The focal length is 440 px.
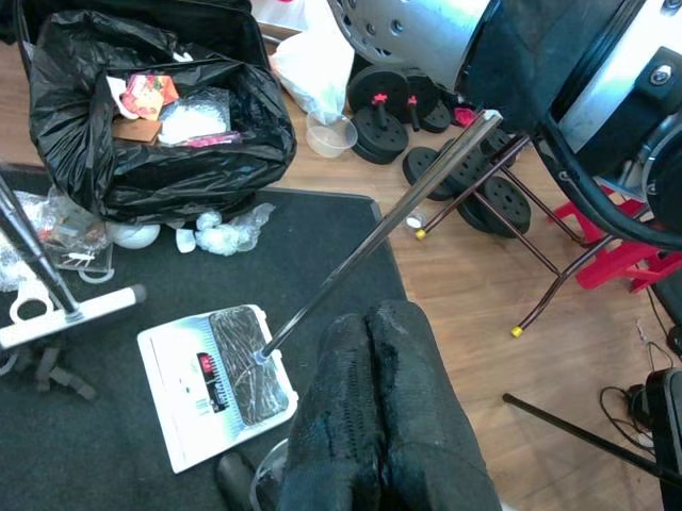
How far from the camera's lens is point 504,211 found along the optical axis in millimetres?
1416

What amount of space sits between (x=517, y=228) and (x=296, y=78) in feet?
2.84

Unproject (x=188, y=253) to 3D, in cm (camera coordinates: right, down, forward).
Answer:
(-36.8, 0.1, 95.4)

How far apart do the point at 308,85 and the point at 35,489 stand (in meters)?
1.18

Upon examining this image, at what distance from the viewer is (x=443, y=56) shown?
194mm

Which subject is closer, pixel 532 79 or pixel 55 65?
pixel 532 79

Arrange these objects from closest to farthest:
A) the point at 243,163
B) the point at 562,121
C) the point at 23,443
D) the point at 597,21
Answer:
the point at 597,21
the point at 562,121
the point at 23,443
the point at 243,163

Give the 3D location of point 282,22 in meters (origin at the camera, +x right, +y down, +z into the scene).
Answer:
(-0.234, -0.769, 1.421)

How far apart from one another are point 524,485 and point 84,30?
55.71 inches

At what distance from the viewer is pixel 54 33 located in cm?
79.8

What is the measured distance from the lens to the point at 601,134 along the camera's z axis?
18.5 cm

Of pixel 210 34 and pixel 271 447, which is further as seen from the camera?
pixel 210 34

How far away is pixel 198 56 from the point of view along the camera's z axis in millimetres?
1001

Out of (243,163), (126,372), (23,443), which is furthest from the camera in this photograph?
(243,163)

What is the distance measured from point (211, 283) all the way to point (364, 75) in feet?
2.75

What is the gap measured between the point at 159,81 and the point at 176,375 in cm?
61.9

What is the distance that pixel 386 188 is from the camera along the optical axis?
4.506 feet

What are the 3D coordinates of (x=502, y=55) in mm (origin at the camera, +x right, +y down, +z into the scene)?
(64, -85, 184)

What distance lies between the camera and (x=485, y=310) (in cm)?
129.3

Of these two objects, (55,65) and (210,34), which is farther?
(210,34)

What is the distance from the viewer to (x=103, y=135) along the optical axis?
760 millimetres

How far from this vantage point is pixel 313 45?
1.31 m

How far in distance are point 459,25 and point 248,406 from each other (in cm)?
77.0
